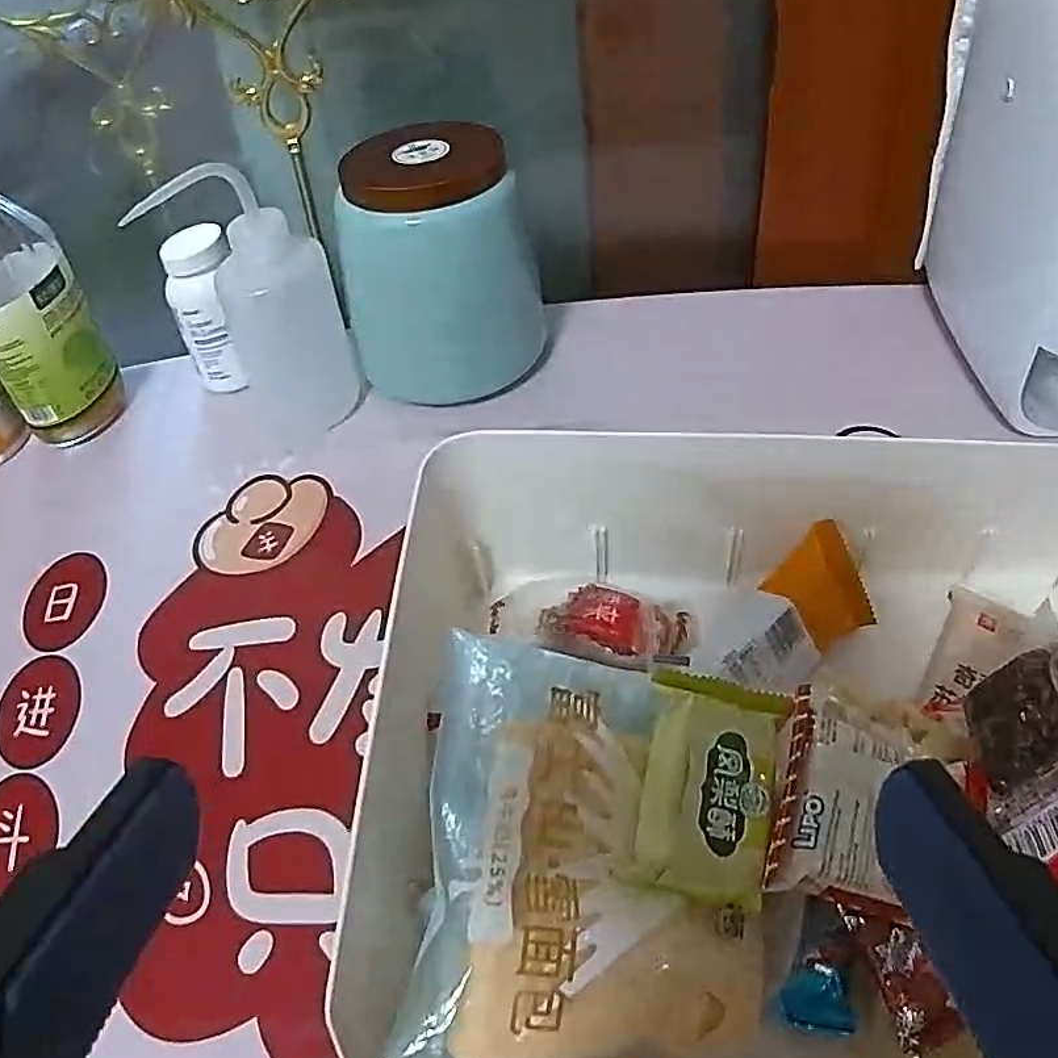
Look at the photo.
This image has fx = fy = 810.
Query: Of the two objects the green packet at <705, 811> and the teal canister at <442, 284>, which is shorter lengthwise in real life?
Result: the green packet
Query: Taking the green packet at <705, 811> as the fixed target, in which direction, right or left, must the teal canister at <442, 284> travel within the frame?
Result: right
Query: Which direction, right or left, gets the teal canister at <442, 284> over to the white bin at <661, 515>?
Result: right
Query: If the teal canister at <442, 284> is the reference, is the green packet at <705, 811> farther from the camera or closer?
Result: closer
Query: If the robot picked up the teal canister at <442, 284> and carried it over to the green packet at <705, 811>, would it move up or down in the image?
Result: down
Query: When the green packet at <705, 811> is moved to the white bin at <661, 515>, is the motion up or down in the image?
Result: up
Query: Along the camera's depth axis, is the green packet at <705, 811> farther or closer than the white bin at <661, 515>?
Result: closer
